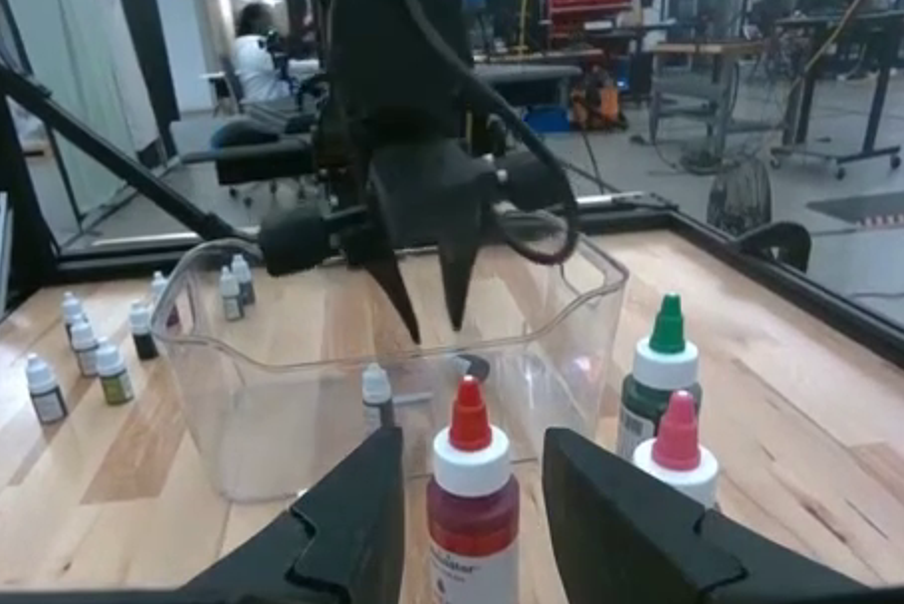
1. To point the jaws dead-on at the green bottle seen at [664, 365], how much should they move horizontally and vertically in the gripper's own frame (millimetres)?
It's 100 mm right and 54 mm down in the gripper's frame.
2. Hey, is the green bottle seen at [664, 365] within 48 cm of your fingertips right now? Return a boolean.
True
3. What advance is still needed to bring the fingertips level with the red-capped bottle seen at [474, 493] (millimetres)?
94 mm from the fingertips.
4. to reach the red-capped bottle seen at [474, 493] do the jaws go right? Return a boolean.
True
